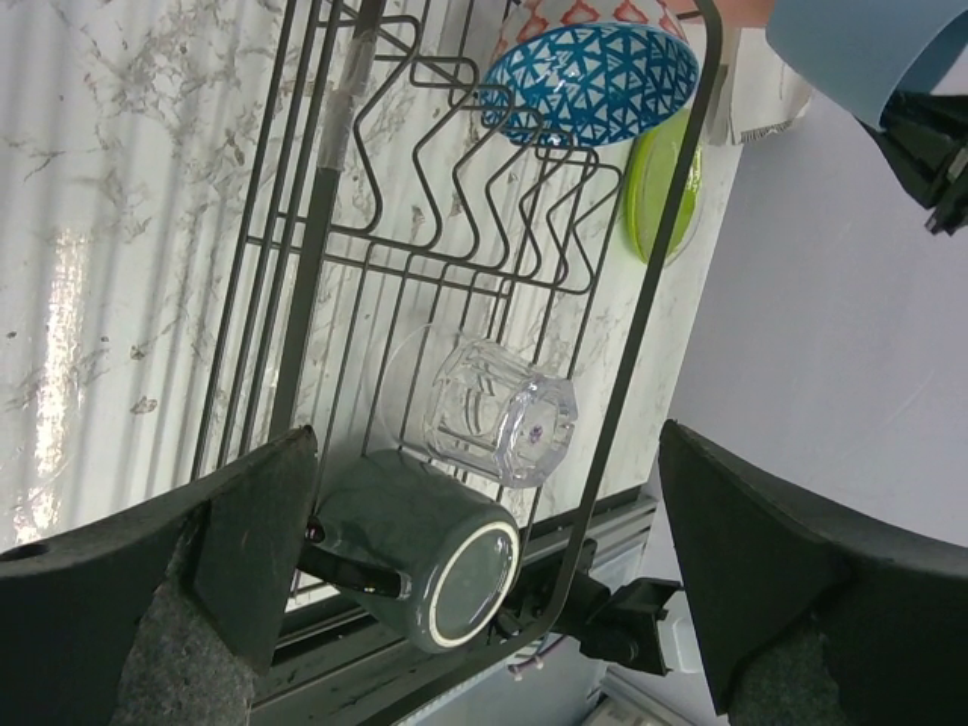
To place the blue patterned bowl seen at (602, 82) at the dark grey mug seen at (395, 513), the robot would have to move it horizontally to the left in the image.
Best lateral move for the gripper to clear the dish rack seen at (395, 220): right.
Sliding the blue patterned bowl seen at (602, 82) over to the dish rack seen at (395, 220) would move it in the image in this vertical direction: down.
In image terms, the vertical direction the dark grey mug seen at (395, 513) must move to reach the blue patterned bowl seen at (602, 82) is up.
